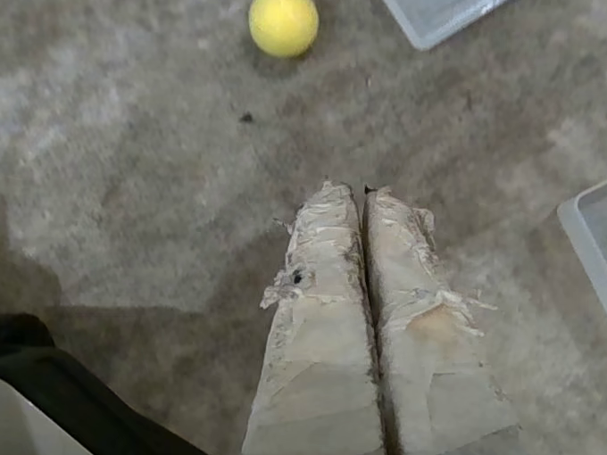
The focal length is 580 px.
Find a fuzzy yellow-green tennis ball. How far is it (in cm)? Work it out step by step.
Pixel: (281, 14)
Edges: (249, 21), (318, 21)
Size in pixels = 318 - 249 = 69 px
Real size ≈ 6.4 cm
Distance = focal length × real size / size in pixels = 580 × 6.4 / 69 = 53.8 cm
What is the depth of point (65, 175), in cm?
60.0
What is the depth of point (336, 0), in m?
0.578
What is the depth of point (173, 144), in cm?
59.2
